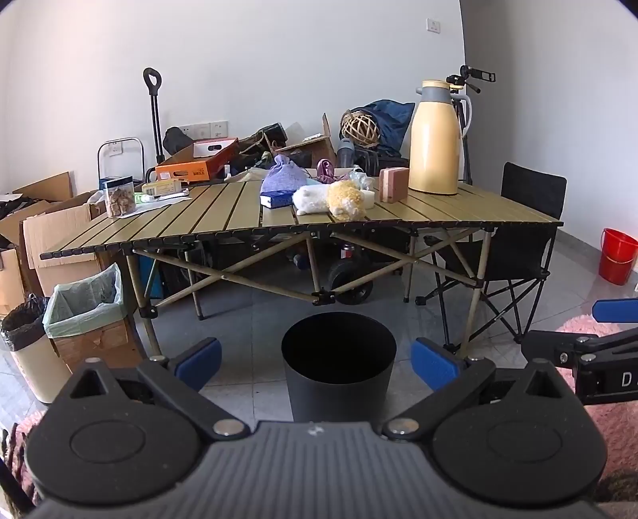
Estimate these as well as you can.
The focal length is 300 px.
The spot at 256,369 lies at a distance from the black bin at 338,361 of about twenty-nine centimetres.
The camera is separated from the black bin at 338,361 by sixty-nine centimetres.
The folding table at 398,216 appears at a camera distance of fifty-two centimetres.
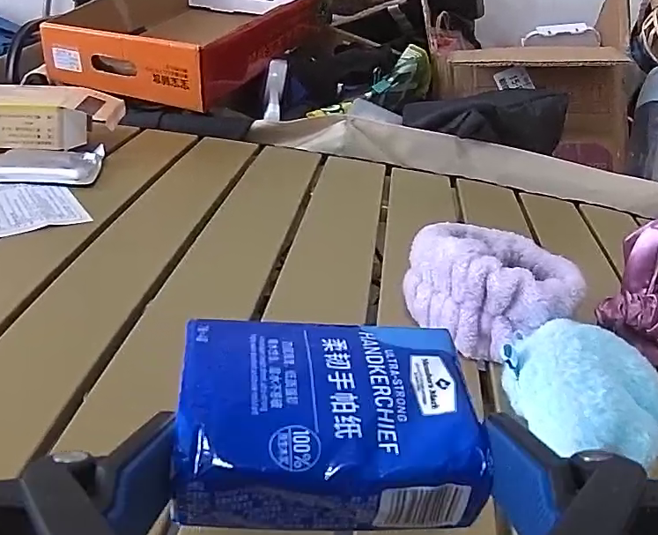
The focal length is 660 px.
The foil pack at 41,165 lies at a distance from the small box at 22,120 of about seven centimetres.
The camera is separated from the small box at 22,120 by fifty centimetres.
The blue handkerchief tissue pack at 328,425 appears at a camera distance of thirteen centimetres.
